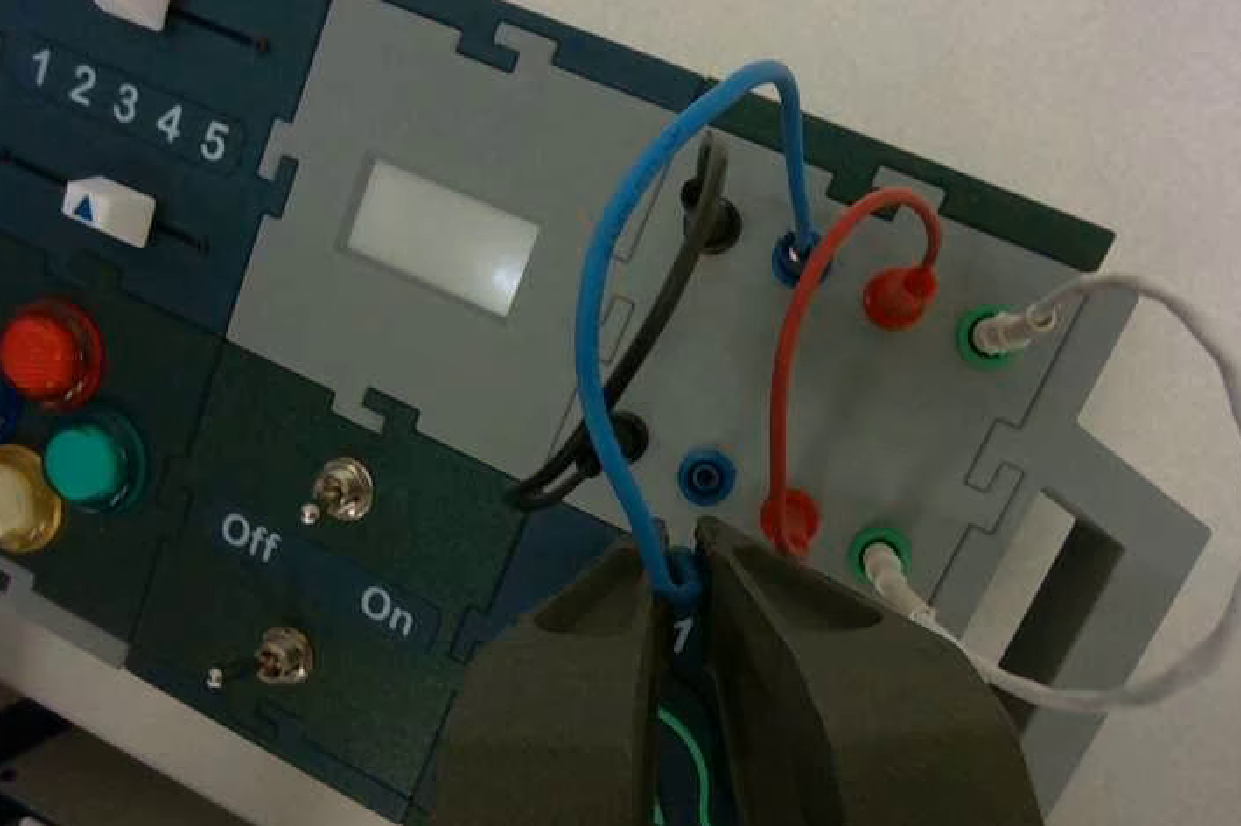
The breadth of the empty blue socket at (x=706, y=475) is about 0.014m.
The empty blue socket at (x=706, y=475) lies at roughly 0.184m from the camera.
